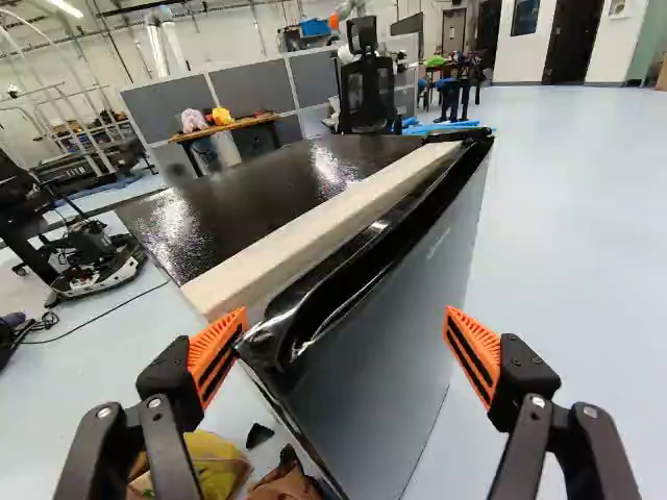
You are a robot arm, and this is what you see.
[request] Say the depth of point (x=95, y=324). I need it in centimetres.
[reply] 137.0 centimeters
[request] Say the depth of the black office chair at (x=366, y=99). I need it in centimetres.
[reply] 169.4 centimeters
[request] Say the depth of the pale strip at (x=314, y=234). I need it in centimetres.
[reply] 21.8 centimeters
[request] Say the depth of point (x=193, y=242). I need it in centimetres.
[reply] 24.4 centimeters
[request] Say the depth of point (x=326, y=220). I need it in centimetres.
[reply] 23.5 centimeters
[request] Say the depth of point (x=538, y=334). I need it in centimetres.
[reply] 91.7 centimeters
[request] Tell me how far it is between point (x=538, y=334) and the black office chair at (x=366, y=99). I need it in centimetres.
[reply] 168.4 centimeters
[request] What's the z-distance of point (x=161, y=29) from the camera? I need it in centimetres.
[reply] 220.7 centimeters
